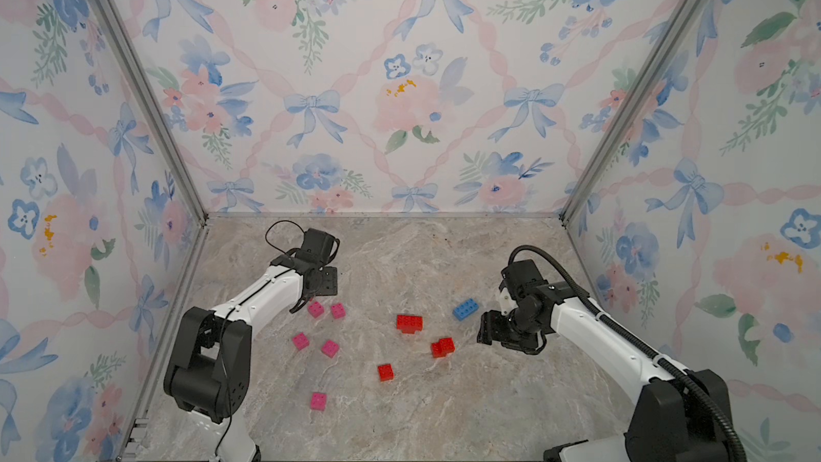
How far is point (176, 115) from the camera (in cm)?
99.5
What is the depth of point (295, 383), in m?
0.893
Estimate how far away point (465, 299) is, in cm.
103.9
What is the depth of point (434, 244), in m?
1.165
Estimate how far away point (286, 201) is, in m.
1.228
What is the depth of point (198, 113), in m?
0.988
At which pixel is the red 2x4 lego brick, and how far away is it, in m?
(406, 324), 0.951 m
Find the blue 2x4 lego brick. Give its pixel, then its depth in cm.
(465, 309), 99.3 cm
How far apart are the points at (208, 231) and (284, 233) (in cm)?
24.6
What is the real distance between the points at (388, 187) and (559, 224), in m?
0.562
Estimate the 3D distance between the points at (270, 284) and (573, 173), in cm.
98.9
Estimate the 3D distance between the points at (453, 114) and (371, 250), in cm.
43.7
